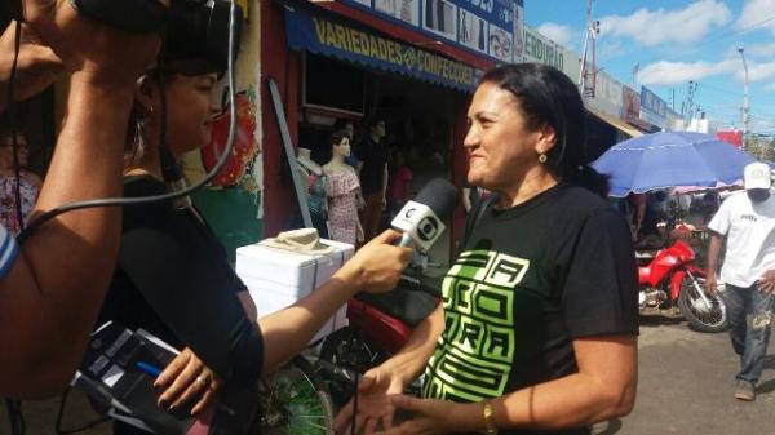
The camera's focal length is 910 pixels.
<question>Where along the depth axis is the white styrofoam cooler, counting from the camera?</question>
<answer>approx. 476 centimetres</answer>
